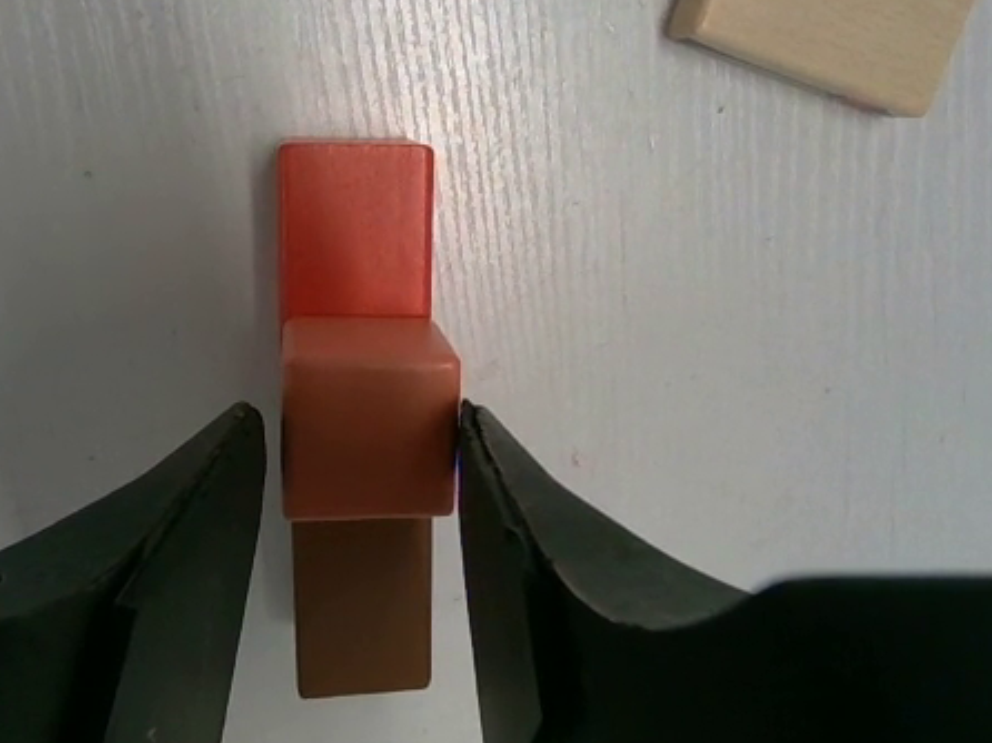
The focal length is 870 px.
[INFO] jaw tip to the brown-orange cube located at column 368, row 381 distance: 1.1 cm.
